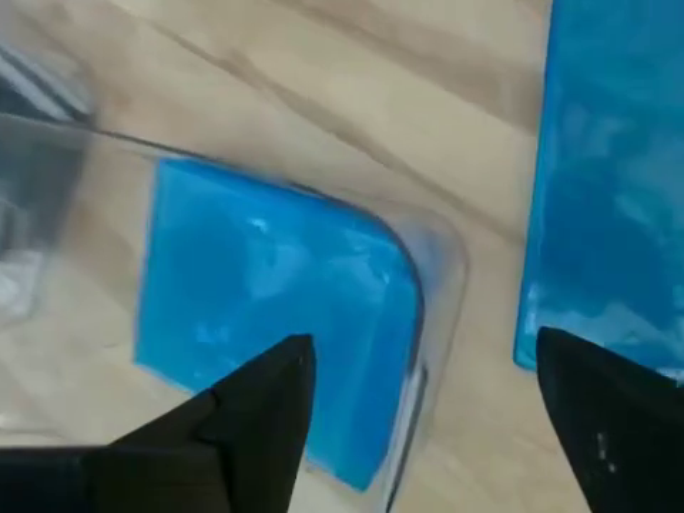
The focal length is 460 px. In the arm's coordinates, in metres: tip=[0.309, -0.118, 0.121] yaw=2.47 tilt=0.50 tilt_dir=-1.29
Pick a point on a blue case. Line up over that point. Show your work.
Blue case: at (679, 257)
Where the gripper would land: (507, 285)
Error right in the picture ≈ 0.068 m
Error up in the picture ≈ 0.016 m
Picture right, in the arm's axes = (cos(yaw), sin(yaw)) = (cos(2.47), sin(2.47)) = (-0.783, 0.622)
Picture up, in the arm's axes = (-sin(yaw), cos(yaw)) = (-0.622, -0.783)
Move = error right × picture right + error up × picture up = 0.068 × (-0.783, 0.622) + 0.016 × (-0.622, -0.783) = (-0.063, 0.030) m
New position = tip + move = (0.309, -0.118) + (-0.063, 0.030) = (0.246, -0.088) m
Distance to move = √((-0.063)² + 0.030²) = 0.070 m
Lined up before the move (within 0.02 m)? 0.070 ≥ 0.02, so no
